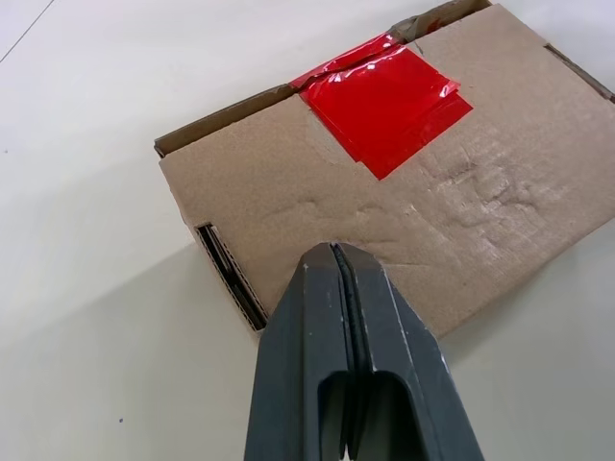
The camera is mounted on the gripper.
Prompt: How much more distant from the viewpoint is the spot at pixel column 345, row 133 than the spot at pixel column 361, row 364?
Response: 6.0 centimetres

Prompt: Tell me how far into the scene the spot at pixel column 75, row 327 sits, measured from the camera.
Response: 15.0 centimetres

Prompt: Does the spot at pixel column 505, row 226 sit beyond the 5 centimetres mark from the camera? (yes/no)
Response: yes

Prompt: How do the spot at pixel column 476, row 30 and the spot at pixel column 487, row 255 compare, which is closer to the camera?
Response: the spot at pixel column 487, row 255

